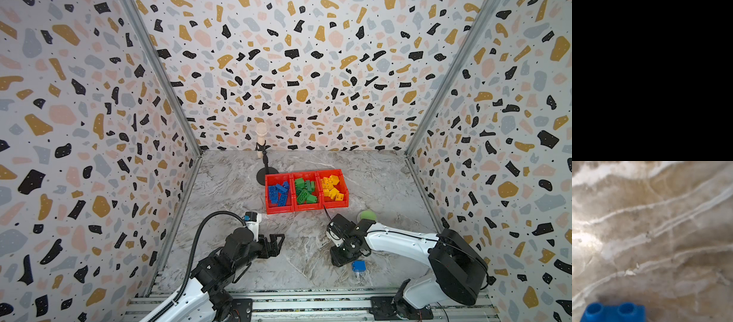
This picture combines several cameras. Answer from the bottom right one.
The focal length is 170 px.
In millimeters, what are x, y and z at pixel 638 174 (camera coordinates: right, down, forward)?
(-6, -24, 68)

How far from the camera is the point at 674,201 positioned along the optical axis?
72 mm

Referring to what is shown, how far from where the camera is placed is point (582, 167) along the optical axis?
6.6 cm

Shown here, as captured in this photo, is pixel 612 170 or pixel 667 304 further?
pixel 667 304

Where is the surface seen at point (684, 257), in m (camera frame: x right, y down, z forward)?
(0.013, 0.007, 0.080)

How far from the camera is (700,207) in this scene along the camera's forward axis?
0.073 m

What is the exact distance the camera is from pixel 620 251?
0.078 m

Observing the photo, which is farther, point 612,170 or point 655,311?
point 655,311

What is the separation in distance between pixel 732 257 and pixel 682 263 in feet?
0.064

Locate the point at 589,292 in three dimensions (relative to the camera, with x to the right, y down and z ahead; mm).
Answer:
(-33, 25, 85)

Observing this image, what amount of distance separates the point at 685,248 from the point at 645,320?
0.038m

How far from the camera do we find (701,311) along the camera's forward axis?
0.292ft

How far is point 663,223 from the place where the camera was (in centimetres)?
7.5

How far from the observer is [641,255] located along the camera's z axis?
0.259 ft

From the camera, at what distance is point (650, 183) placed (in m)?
0.069

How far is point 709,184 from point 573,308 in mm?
86

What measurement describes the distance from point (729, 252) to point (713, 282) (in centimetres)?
1.4

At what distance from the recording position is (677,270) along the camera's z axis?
8.2 centimetres

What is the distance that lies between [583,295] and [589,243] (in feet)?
0.093

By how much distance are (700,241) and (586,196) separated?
0.165 ft
